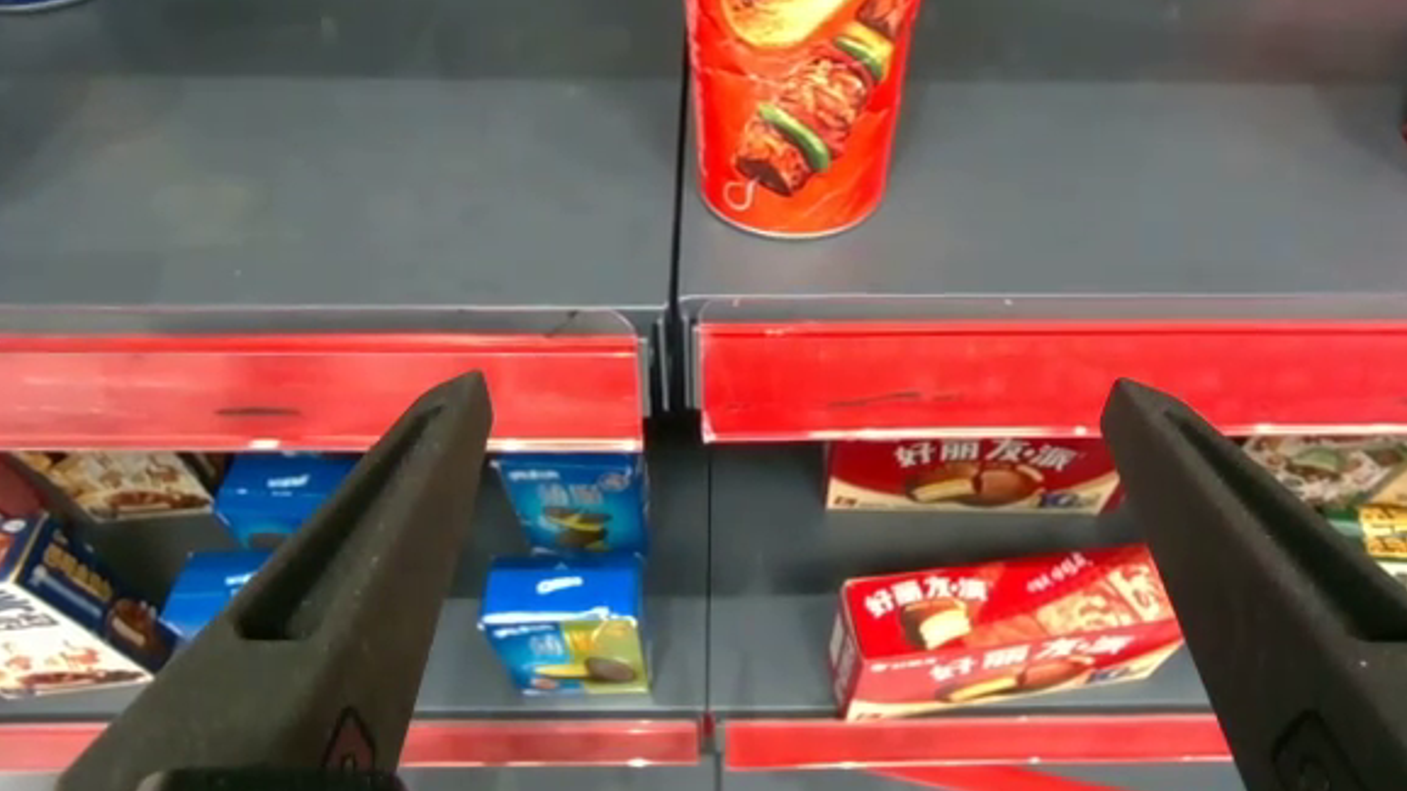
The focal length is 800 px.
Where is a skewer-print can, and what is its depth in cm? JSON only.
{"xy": [799, 98], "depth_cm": 22.2}
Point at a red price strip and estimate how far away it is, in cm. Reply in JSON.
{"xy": [1069, 376], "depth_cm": 24.7}
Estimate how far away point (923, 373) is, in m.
0.246
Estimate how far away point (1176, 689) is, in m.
0.534
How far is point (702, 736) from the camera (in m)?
0.526
